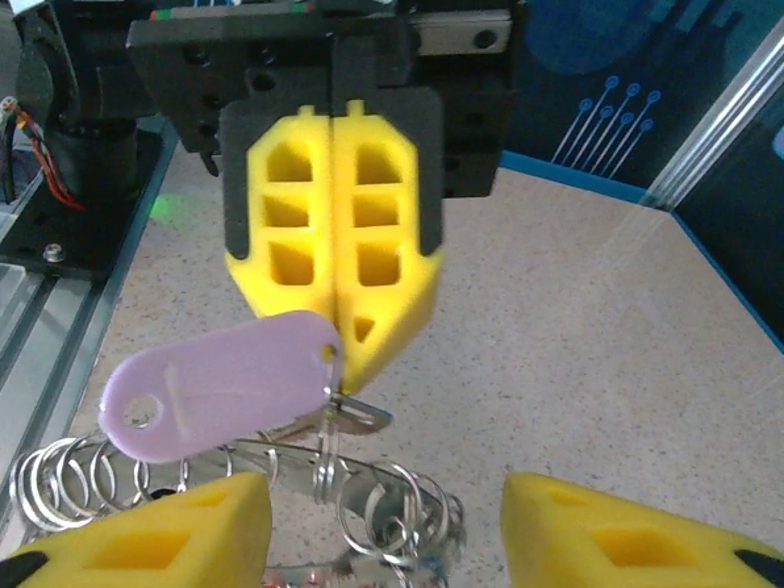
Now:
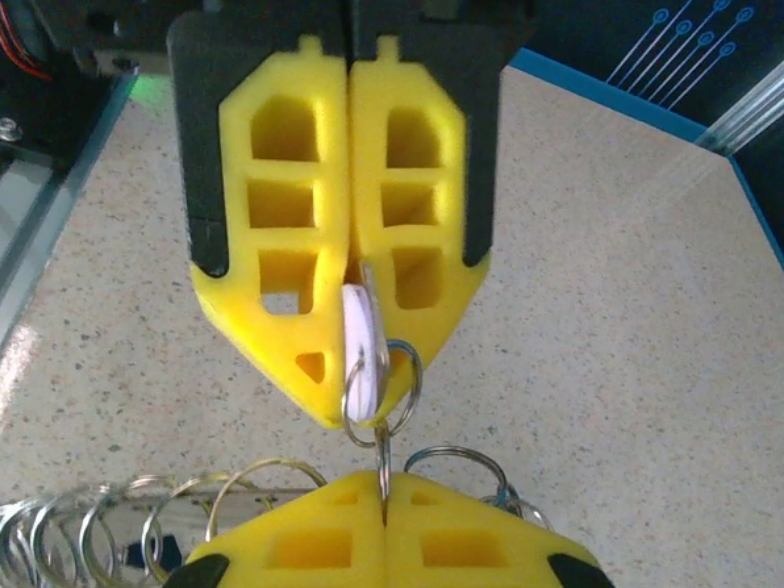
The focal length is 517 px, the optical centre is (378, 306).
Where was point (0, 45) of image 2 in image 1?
[45, 186]
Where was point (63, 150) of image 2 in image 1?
[100, 265]
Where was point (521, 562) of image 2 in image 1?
on the gripper
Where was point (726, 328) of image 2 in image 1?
[701, 356]
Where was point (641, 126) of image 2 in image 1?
[589, 195]
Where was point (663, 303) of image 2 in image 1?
[640, 340]
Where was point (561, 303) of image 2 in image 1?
[549, 350]
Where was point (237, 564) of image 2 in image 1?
on the gripper
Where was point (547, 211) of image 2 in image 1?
[522, 273]
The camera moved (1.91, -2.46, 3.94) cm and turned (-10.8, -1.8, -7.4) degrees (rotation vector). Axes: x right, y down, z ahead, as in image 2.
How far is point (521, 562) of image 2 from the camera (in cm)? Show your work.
Match in image 1: it moves with the camera, so can't triangulate
Depth by eye ≈ 6.2 cm
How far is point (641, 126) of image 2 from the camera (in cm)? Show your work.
Match in image 1: (589, 195)
Lens distortion: small
Corrected for the turn = (589, 195) rotated by (10.8, 1.8, 7.4) degrees = (641, 117)
Disparity in y = 117 − 126 = -9 px, too small to triangulate
Depth by eye ≈ 65.2 cm
